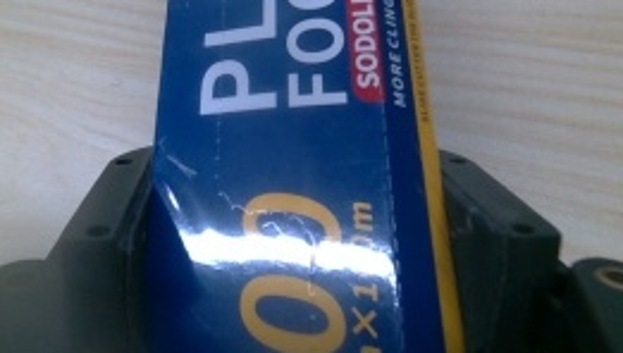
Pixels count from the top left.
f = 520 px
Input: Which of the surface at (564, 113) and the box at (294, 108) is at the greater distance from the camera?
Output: The farther one is the surface at (564, 113).
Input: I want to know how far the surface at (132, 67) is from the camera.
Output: Depth: 16.2 cm.
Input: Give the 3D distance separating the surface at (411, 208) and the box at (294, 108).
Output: About 2.4 cm.
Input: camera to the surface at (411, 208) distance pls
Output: It's about 8.0 cm away.
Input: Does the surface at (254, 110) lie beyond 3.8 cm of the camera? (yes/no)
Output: yes
